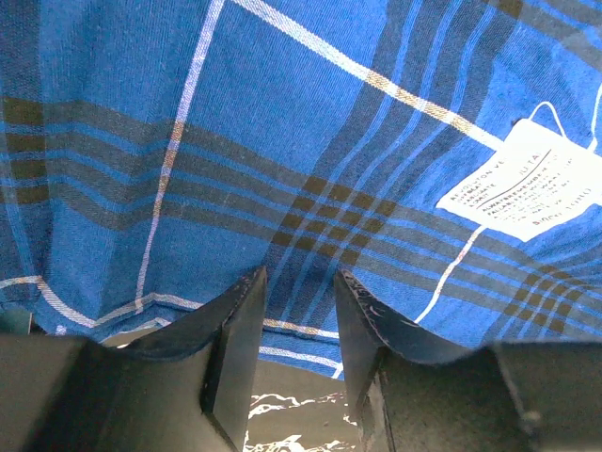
Measured from the camera, the spot at column 207, row 83 is 4.1 inches away.
In terms of distance to the camera, between the spot at column 550, row 292 and the paper tag located at column 522, row 184 the larger belongs to the spot at column 550, row 292.
The distance between the camera and the spot at column 372, row 98 comes out to 4.5 inches.
